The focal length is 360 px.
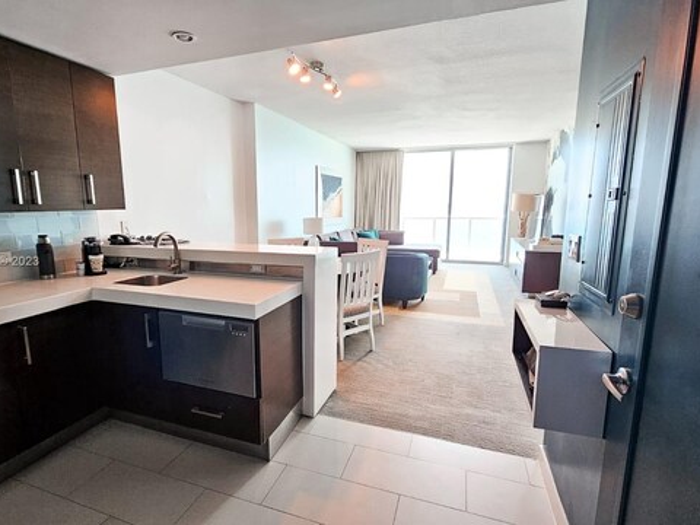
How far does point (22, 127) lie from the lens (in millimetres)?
1715

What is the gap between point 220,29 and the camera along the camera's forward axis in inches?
69.0

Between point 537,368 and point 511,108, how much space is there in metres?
4.50

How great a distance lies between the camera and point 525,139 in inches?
276

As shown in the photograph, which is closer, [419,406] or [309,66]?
[419,406]

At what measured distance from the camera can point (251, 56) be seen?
2855 mm

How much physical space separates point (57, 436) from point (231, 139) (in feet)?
10.7

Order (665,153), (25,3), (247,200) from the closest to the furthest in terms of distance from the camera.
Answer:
(665,153) → (25,3) → (247,200)

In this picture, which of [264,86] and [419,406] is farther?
[264,86]

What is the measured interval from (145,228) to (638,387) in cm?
320

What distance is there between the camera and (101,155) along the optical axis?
2.15m

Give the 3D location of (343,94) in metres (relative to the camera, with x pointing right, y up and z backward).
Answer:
(-0.10, 1.88, -4.00)

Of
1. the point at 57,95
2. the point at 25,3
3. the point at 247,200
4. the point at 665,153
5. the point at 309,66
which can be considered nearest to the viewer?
the point at 665,153

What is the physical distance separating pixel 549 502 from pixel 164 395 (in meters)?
1.94

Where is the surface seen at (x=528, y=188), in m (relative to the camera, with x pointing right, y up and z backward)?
(3.51, 1.47, -7.51)

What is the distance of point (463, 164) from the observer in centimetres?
800

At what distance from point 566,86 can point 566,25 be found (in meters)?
1.54

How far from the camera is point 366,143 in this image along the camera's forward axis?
24.4 feet

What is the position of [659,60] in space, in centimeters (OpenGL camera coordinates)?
(78, 52, -99)

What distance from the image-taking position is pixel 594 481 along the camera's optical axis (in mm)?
1265

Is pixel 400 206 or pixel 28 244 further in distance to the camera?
pixel 400 206

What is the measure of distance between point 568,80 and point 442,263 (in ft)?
15.9

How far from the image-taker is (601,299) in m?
1.29
